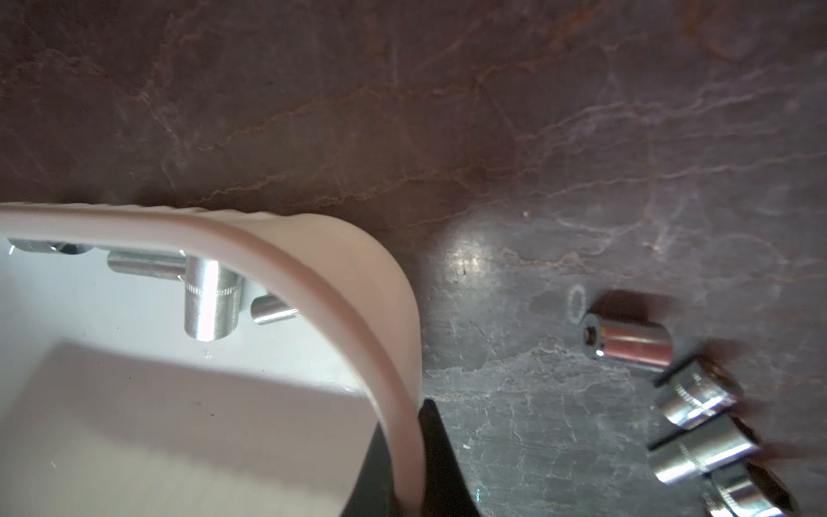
<question>Looking through the wrist camera, on which side of the gripper would you not find the thin socket at 633,343: right or left?</question>
<answer>left</answer>
<question>Is the right half of the image free of the thin socket at 633,343?</question>
<answer>no</answer>
